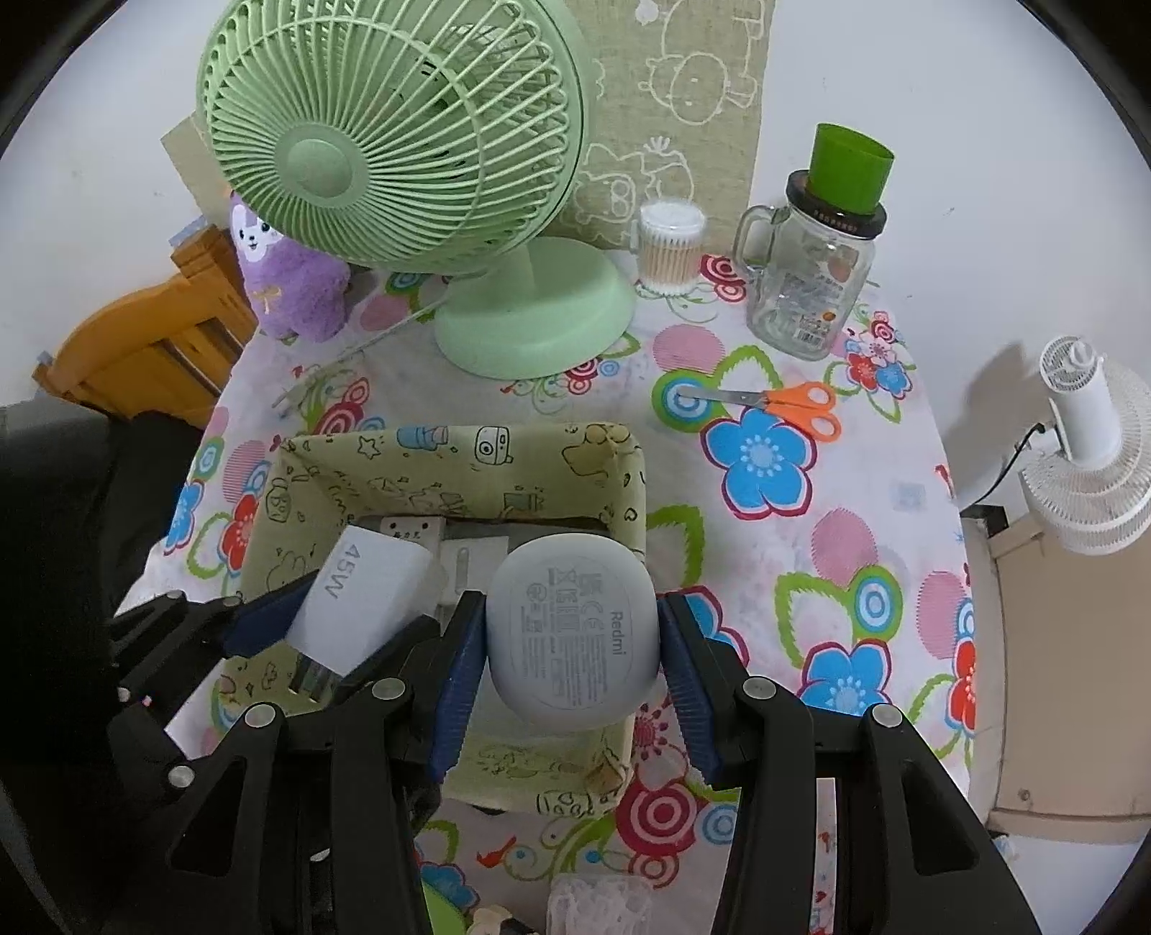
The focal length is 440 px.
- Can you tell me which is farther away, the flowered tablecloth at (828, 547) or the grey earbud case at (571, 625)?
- The flowered tablecloth is further away.
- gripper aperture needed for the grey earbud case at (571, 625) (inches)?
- Maybe 1.7 in.
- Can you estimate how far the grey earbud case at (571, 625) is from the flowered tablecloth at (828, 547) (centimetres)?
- Around 22.2 cm.
